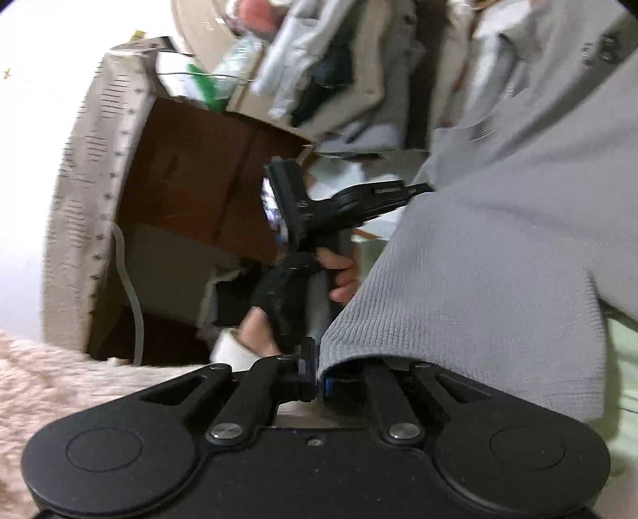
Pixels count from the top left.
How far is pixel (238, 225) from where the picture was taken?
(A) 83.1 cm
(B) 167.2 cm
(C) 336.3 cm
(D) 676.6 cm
A

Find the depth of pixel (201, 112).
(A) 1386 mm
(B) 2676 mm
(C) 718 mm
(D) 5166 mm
C

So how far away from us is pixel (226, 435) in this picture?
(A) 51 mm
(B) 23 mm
A

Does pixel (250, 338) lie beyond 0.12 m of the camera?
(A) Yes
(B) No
A

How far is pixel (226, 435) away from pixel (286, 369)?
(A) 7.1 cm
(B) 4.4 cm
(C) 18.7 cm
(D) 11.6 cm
B

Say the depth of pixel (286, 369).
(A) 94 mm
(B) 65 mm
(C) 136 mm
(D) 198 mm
A

